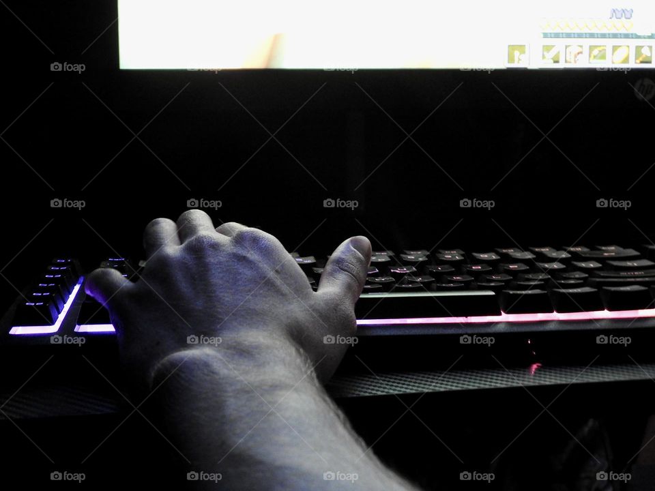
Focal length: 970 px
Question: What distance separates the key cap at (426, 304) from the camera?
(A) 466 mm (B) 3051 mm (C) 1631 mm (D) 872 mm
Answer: (A)

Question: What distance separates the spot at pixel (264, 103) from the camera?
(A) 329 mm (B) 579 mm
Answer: (B)

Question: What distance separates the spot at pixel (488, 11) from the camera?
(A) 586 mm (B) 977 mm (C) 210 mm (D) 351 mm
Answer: (A)

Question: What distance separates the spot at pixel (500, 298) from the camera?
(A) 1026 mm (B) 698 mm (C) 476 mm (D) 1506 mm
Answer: (C)

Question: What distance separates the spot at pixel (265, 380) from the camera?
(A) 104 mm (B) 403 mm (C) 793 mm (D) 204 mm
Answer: (B)

